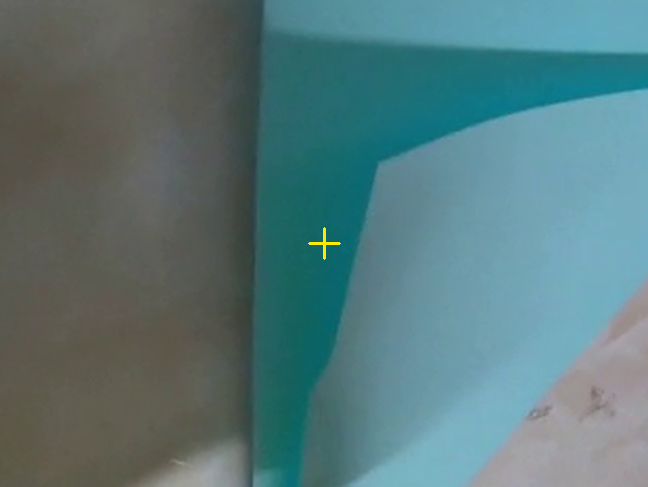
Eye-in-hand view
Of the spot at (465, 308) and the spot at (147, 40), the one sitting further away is the spot at (465, 308).
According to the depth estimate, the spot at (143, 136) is 85 mm from the camera.
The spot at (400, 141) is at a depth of 101 mm.
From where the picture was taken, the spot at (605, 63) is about 113 mm away.
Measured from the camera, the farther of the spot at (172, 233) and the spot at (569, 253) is the spot at (569, 253).
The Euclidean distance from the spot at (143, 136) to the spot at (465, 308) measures 55 mm.
